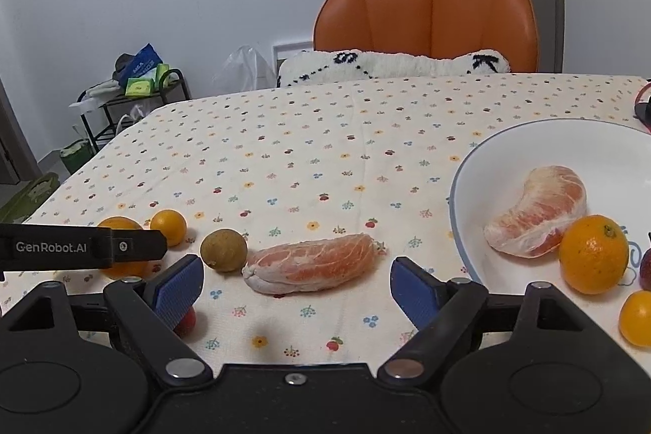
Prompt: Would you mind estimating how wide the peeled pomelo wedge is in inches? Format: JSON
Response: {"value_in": 1.1}

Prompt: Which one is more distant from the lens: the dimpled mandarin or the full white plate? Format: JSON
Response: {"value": "full white plate"}

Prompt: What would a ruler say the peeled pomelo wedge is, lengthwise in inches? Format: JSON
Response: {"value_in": 2.9}

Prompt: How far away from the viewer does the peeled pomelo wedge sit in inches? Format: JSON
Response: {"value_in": 7.2}

